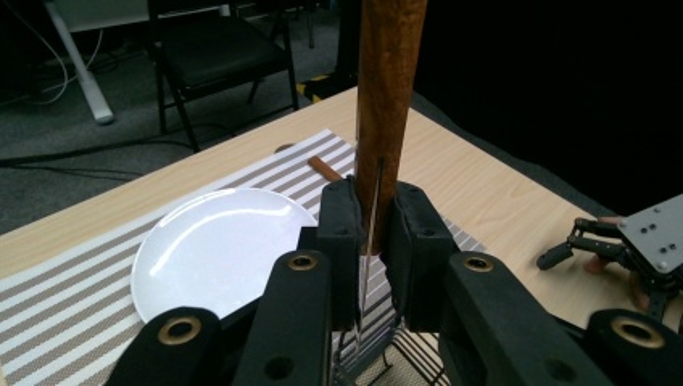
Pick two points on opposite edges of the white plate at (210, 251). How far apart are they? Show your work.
Actual span ≈ 19.4 cm
Edge pixels: (134, 302), (297, 204)
Span in pixels = sqrt((297 - 134)^2 + (302 - 204)^2) = 190 px
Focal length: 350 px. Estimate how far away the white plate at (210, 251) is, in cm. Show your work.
Distance = focal length * actual span / span in pixels = 350 * 19.4 / 190 = 35.7 cm
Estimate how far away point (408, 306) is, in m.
0.08
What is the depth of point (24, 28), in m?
1.63
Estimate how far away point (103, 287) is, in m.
0.35
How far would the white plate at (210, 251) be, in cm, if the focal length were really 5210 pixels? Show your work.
Distance = focal length * actual span / span in pixels = 5210 * 19.4 / 190 = 532.0 cm
